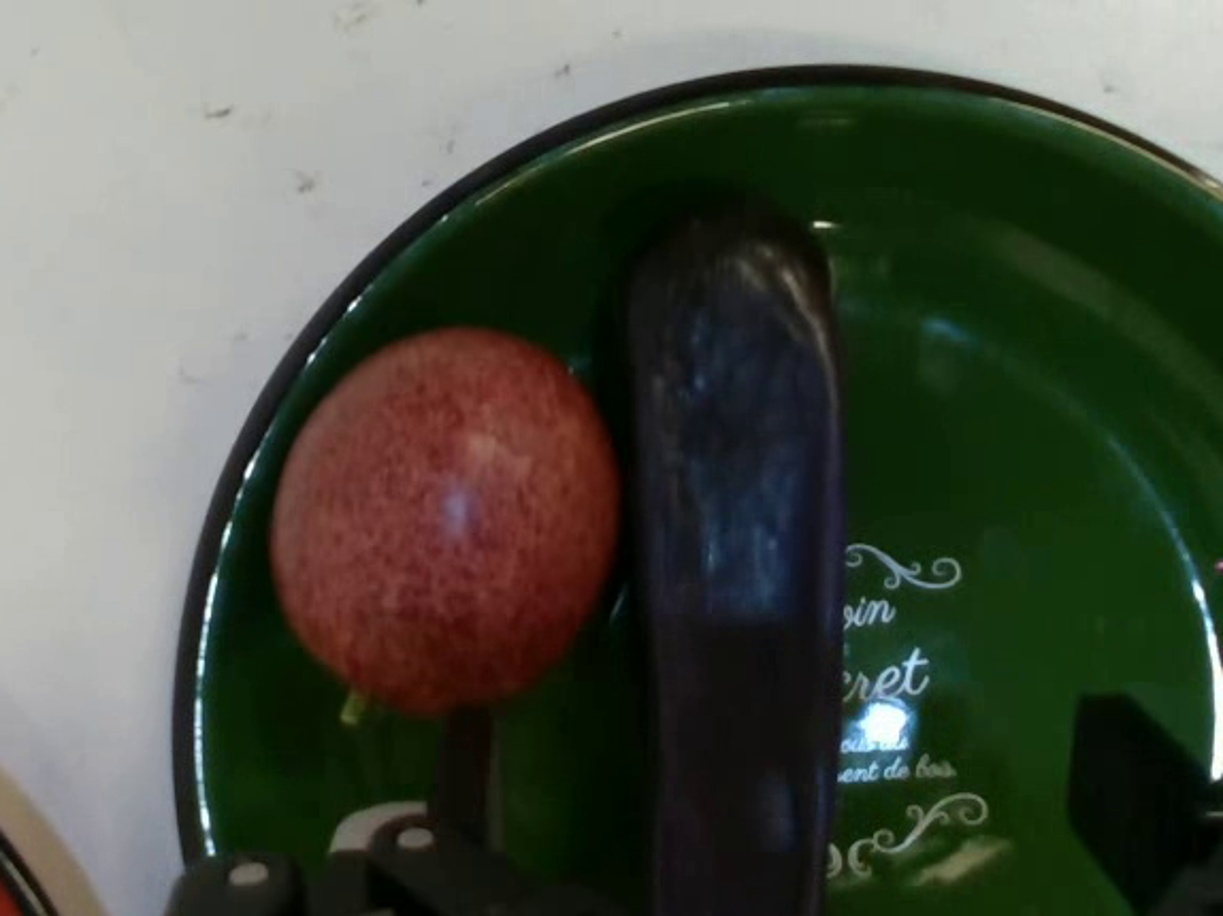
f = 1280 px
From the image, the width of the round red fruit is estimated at 63 millimetres.
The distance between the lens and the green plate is 248 millimetres.
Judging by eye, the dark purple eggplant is 213 millimetres from the camera.
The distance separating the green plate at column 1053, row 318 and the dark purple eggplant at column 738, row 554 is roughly 86 millimetres.
